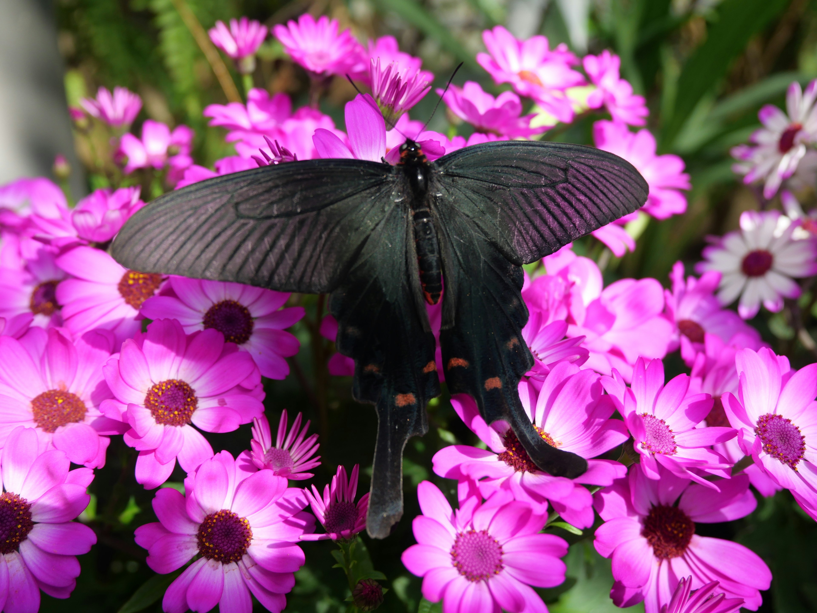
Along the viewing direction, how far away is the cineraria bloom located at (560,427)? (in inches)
about 5.9 inches

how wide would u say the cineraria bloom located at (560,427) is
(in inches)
about 1.5 inches

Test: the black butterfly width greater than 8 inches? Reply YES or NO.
NO

